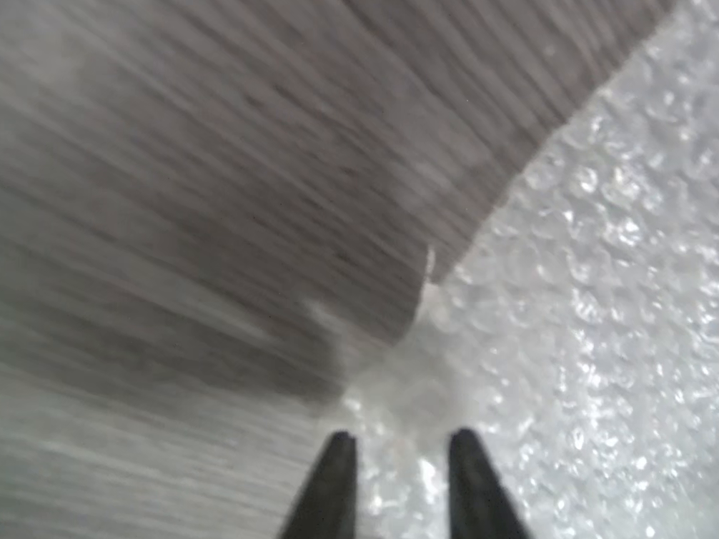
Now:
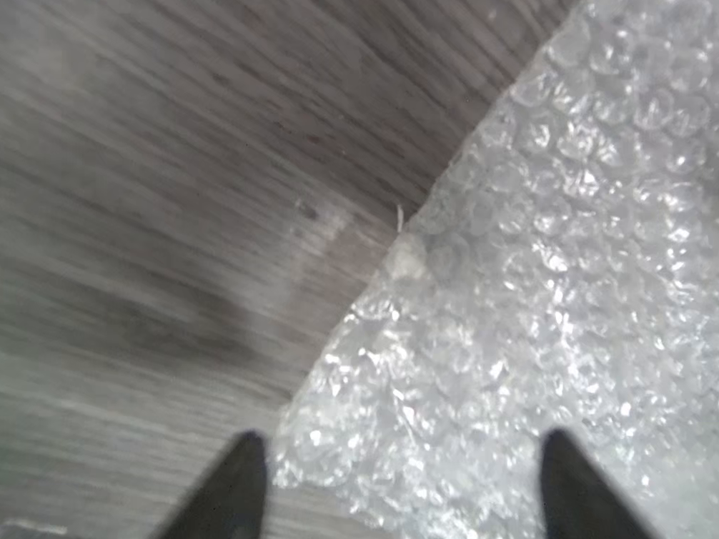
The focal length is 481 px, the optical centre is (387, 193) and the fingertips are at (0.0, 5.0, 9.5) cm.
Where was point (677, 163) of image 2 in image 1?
out of view
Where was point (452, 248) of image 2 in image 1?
[494, 300]
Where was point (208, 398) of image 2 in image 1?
[207, 441]
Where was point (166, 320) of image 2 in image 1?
[170, 359]
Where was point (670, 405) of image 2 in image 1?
[683, 458]
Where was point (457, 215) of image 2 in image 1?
[499, 264]
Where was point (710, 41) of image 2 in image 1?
out of view
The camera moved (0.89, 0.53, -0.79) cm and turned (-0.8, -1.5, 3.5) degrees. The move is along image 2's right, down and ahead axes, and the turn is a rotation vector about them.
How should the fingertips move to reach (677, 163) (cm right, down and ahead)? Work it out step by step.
Same point in image 1: out of view, so can't triangulate
Estimated depth: about 11.6 cm
Right of the camera = (x - centre x) * depth / focal length = (677 - 387) * 11.6 / 481 = 7.0 cm
Down from the camera = (y - centre y) * depth / focal length = (163 - 193) * 11.6 / 481 = -0.7 cm
Offset = (right, down, depth) - fingertips = (7.0, -0.7, 11.6) - (0.0, 5.0, 9.5) = (7.0, -5.7, 2.1) cm
Between the fingers? no
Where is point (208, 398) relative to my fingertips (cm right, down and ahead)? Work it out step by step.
Same point in image 1: (207, 441)
Lens distortion: small
With the camera's turn undone = (207, 441) rotated by (0.8, 1.5, -3.5) degrees = (237, 440)
Parallax in y = 440 - 398 = 42 px
Pixels from centre = 440 - 193 = 247 px
Depth = (focal length * move down - pixels from centre * move ahead) / parallax = (481 * 0.53 - 247 * (-0.79)) / 42 = (254.93 - (-195.13)) / 42 = 450.06 / 42 = 10.7 cm
Right of the camera: about -4.0 cm
Down from the camera: about 4.3 cm
Offset = (right, down, depth) - fingertips = (-4.0, 4.3, 10.7) - (0.0, 5.0, 9.5) = (-4.0, -0.7, 1.2) cm
Between the fingers? maybe
